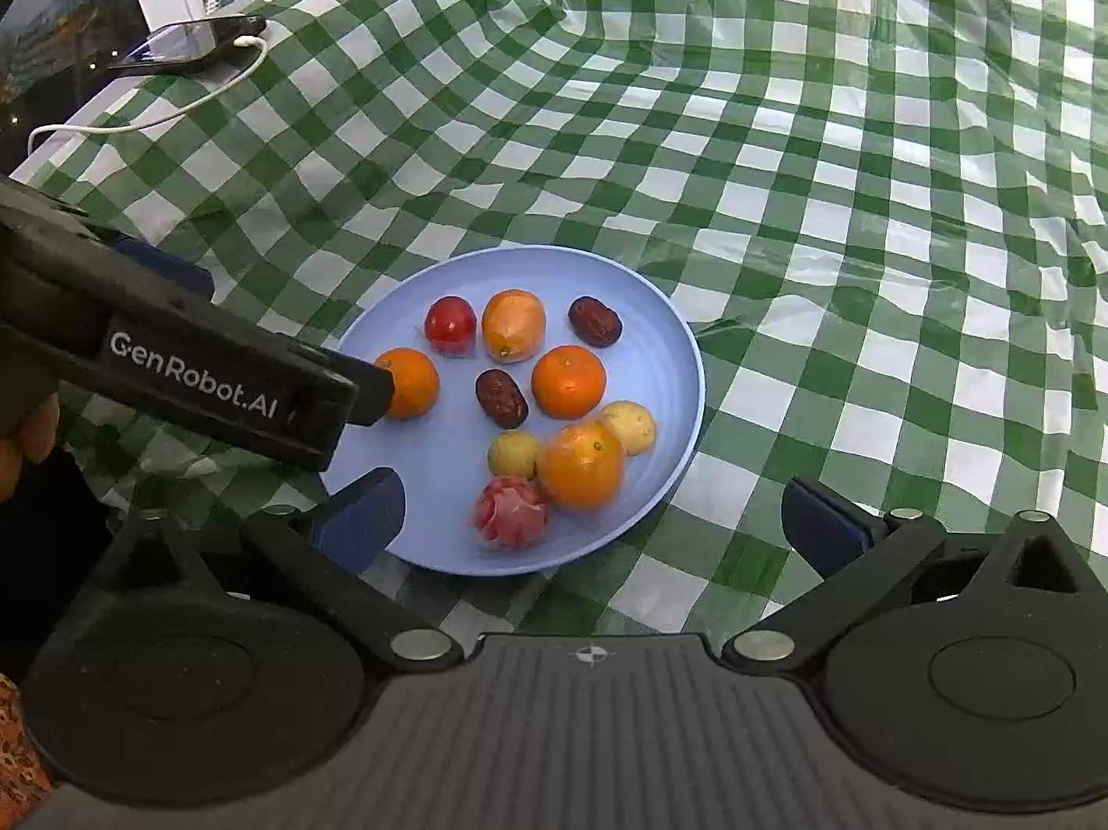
In reality, the red tomato at pixel (449, 319) is 3.0 centimetres wide.
Of the light blue plate and the cloth at pixel (881, 90), nearest the camera position is the light blue plate.
